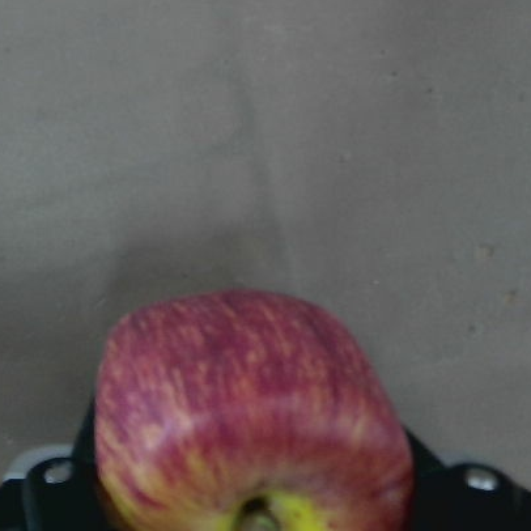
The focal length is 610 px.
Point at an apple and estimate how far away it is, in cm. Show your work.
Location: (246, 419)
Edges: (96, 410), (394, 410)
Size in pixels = 394 - 96 = 298 px
Physical size ≈ 5.6 cm
Depth = focal length · physical size / size in pixels = 610 · 5.6 / 298 = 11.5 cm
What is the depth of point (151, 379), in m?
0.112
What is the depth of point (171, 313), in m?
0.124
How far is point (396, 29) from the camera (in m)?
0.153
